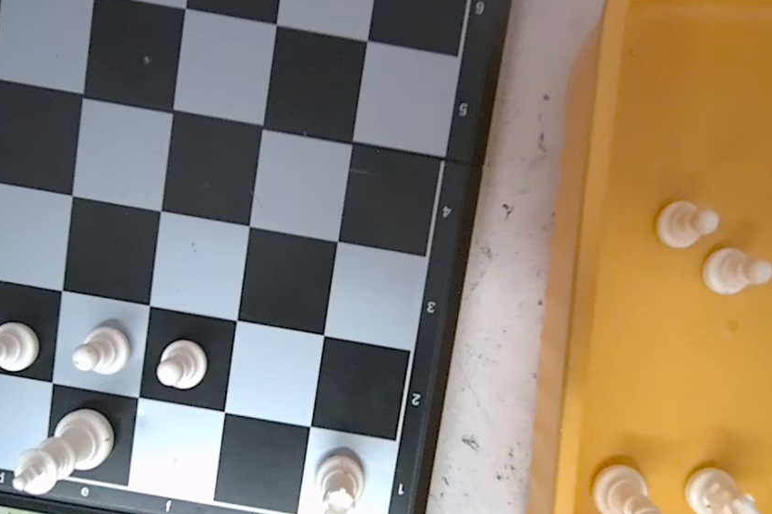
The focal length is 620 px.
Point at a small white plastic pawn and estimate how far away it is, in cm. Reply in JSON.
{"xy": [731, 270], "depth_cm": 22.5}
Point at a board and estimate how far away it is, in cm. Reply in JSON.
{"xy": [66, 109], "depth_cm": 21.7}
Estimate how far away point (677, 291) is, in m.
0.23
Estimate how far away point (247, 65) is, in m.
0.21
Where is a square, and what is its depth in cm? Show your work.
Pixel: (300, 178)
Endpoints: (256, 178), (345, 192)
Size in pixels = sqrt((345 - 256)**2 + (192 - 178)**2) = 90 px
True size ~ 3.1 cm
Distance = focal length * true size / size in pixels = 620 * 3.1 / 90 = 21.4 cm
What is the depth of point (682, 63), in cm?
22.5
